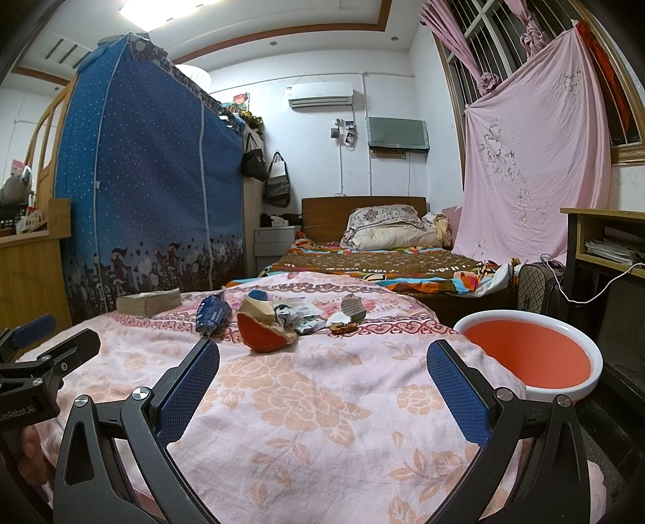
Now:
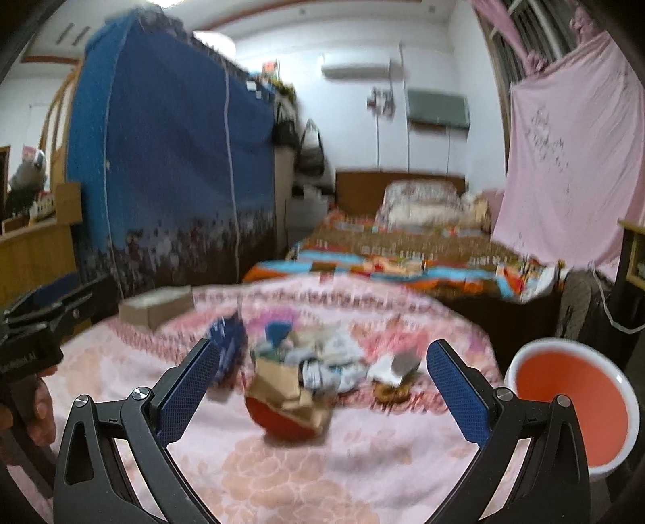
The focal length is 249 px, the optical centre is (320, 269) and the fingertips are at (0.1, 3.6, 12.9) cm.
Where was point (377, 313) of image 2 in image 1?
[335, 292]
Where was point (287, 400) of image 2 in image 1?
[266, 319]
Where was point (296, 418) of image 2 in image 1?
[273, 330]
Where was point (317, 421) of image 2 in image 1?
[288, 335]
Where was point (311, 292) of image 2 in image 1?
[281, 284]
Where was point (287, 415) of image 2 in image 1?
[266, 327]
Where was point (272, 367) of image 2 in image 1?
[255, 300]
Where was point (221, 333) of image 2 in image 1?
[212, 301]
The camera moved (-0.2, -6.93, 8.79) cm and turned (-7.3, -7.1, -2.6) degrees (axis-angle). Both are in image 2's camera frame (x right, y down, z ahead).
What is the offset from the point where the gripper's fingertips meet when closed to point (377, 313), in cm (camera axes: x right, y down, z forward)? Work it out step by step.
Match in image 1: (335, 292)
Lens distortion: small
Corrected for the turn = (335, 292) rotated by (7.3, 7.1, 2.6) degrees = (366, 262)
Disparity in y = 262 - 313 = -51 px
Pixels from centre = 262 - 269 = -7 px
Depth = (focal length × move down - pixels from centre × move ahead) / disparity = (249 × (-6.93) - (-7) × 8.79) / (-51) = (-1725.57 - (-61.53)) / (-51) = -1664.04 / (-51) = 32.6 cm
Right of the camera ≈ 7.8 cm
Down from the camera ≈ 6.0 cm
Offset = (right, down, depth) - fingertips = (7.8, 6.0, 32.6) - (0.1, 3.6, 12.9) = (7.7, 2.4, 19.7) cm
If I closed now, would that point be between the fingertips? no
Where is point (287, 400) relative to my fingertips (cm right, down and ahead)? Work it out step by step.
Match in image 1: (266, 319)
Lens distortion: too large to triangulate
Depth by eye ≈ 14.0 cm
Right of the camera ≈ -2.0 cm
Down from the camera ≈ 8.2 cm
Offset = (right, down, depth) - fingertips = (-2.0, 8.2, 14.0) - (0.1, 3.6, 12.9) = (-2.1, 4.6, 1.1) cm
If I closed now, would that point be between the fingertips? no
